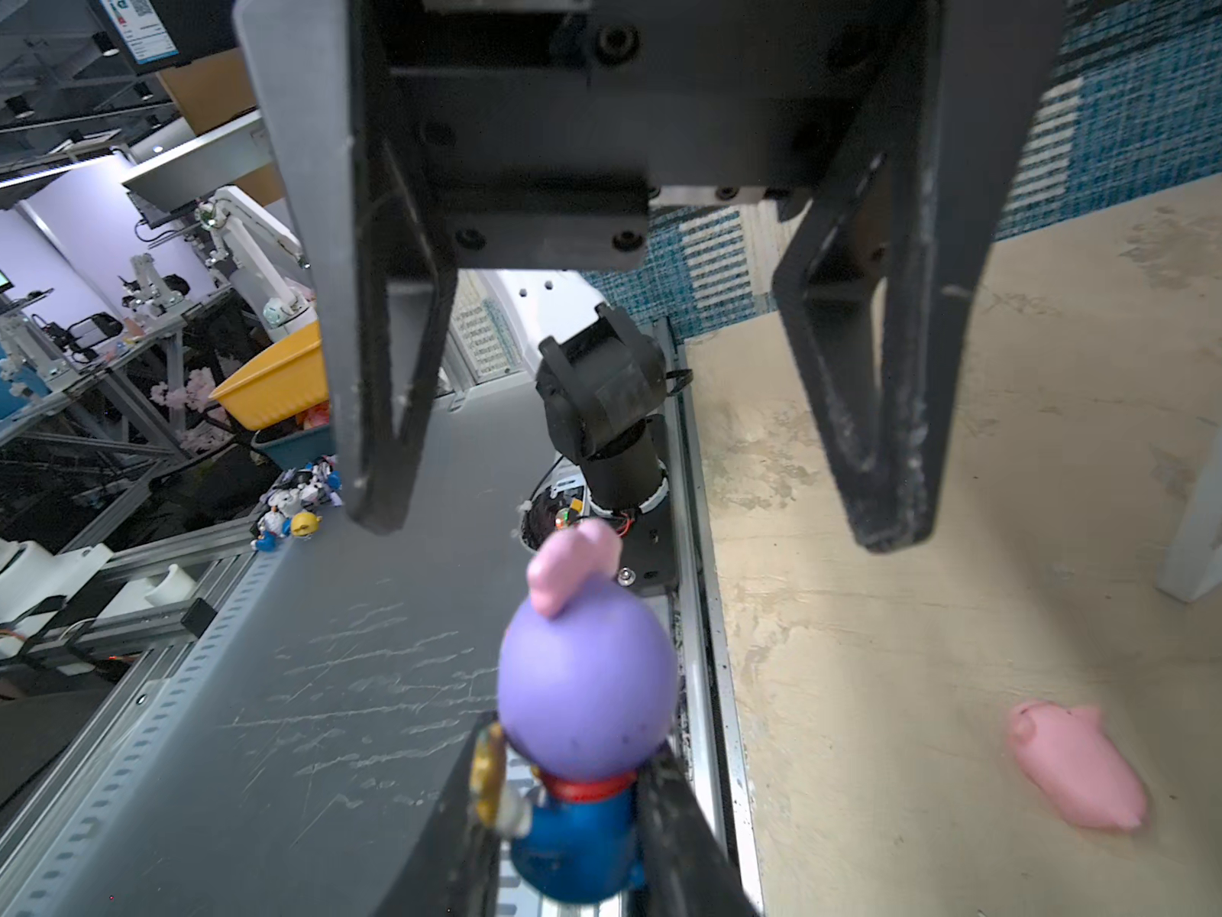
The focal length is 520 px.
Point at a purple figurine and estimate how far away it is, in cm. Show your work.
Position in the image: (586, 676)
Edge pixels: (498, 695), (670, 727)
Size in the image = √((670 - 498)² + (727 - 695)²) = 175 px
Real size ≈ 2.5 cm
Distance = focal length × real size / size in the image = 520 × 2.5 / 175 = 7.4 cm
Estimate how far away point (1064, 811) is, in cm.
20.2
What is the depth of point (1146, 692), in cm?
22.7
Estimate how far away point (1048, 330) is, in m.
0.408
